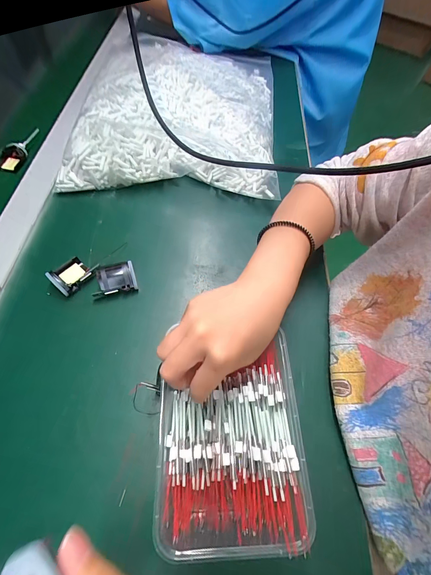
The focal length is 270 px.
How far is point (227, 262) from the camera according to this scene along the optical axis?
0.354 metres

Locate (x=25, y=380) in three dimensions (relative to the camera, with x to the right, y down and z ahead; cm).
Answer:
(-19.4, 9.5, 27.5)

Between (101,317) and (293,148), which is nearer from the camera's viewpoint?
(101,317)

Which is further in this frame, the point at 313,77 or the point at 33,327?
the point at 313,77

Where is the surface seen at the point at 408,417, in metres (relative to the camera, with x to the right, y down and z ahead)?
(0.159, 0.107, 0.221)

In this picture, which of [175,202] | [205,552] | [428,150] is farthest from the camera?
[175,202]

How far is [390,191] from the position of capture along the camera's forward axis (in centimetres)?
23.8

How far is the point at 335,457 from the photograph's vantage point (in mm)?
253

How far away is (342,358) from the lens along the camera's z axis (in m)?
0.274

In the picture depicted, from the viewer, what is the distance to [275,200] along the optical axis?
0.381m

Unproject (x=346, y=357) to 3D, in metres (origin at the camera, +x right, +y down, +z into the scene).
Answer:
(0.133, 0.071, 0.274)

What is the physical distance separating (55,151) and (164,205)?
0.184 m

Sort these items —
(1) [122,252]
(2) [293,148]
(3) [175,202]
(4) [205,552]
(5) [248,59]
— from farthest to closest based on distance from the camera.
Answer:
(5) [248,59], (2) [293,148], (3) [175,202], (1) [122,252], (4) [205,552]

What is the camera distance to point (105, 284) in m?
0.310

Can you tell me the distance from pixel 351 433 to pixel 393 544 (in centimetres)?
8.1

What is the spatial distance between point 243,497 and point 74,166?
436 millimetres

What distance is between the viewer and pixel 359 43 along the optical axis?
643mm

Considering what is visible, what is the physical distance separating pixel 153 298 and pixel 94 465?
6.79 inches

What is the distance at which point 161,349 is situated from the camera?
214 millimetres

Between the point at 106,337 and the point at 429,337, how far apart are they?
0.304m

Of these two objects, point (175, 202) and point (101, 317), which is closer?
point (101, 317)

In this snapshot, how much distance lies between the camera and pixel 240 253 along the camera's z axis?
1.195 ft

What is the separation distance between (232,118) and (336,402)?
0.439 metres
